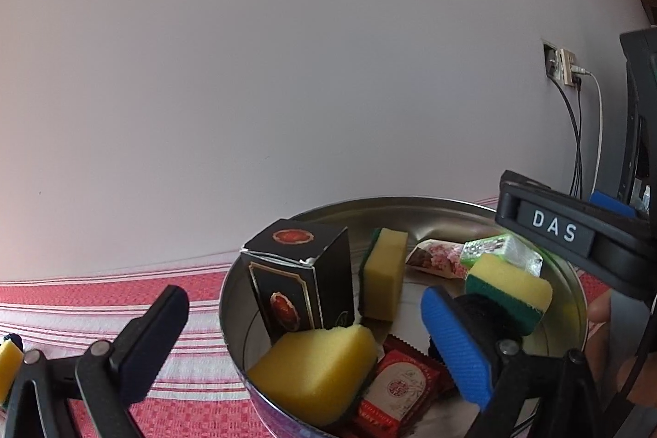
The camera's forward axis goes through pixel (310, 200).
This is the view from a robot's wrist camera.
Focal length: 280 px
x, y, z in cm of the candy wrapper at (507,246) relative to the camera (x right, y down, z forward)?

[14.4, 2.9, 16.4]

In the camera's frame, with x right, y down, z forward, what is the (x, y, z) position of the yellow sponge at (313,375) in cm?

[0.3, 8.4, 12.1]

